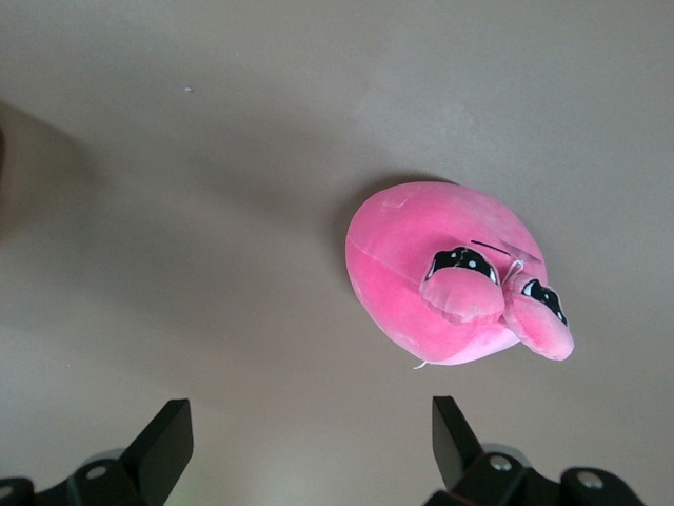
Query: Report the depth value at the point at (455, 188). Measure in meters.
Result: 0.354 m
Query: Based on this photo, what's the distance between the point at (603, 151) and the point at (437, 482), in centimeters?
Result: 45.1 cm
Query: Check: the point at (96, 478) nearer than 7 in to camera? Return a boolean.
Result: true
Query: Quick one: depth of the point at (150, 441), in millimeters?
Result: 119 mm
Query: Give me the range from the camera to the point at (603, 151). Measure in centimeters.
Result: 40.3 cm
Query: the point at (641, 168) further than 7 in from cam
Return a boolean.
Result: true
